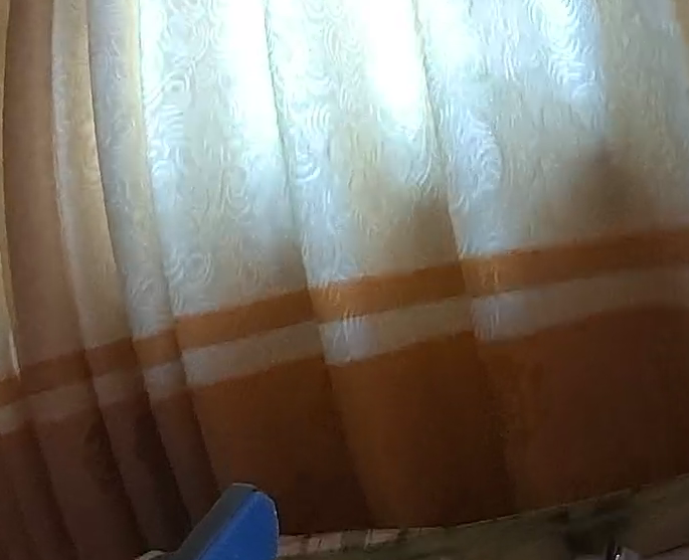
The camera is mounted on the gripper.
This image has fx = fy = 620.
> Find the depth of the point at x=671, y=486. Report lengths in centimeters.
Depth: 27.9 cm.
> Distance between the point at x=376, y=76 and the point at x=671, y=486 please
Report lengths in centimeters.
42.5 cm
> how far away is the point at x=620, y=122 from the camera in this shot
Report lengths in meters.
Its depth is about 0.485 m.
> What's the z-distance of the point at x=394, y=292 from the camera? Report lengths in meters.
Maybe 0.538 m.
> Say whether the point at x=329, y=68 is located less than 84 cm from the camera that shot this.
yes
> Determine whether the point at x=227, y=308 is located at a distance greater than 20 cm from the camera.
yes
